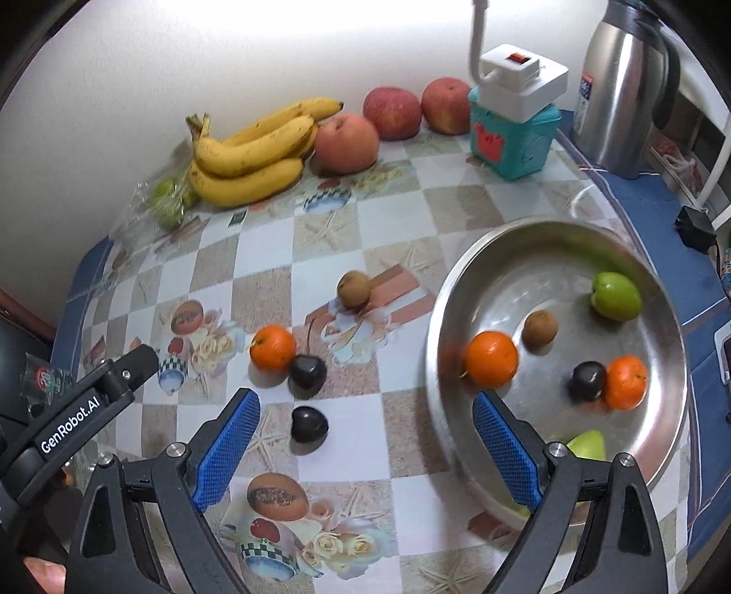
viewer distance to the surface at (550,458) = 6 cm
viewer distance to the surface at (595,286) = 16 cm
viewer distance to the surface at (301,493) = 17 cm
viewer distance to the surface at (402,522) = 15 cm
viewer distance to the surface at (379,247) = 23 cm
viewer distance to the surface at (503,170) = 24 cm
